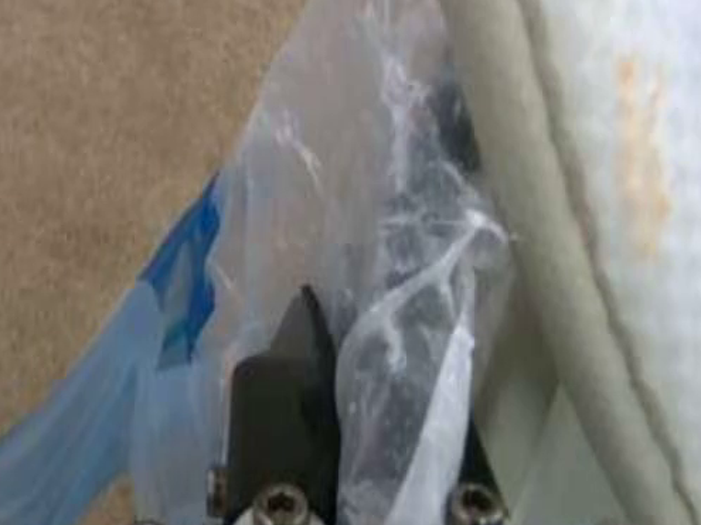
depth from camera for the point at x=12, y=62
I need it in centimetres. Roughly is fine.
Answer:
47cm
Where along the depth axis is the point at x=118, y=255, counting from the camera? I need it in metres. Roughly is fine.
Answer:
0.45m
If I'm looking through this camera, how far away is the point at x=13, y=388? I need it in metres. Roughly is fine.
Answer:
0.38m
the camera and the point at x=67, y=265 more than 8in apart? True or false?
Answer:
true
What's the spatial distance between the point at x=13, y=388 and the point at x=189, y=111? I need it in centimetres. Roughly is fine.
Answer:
21cm
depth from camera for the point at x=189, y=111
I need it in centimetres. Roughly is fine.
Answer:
52cm
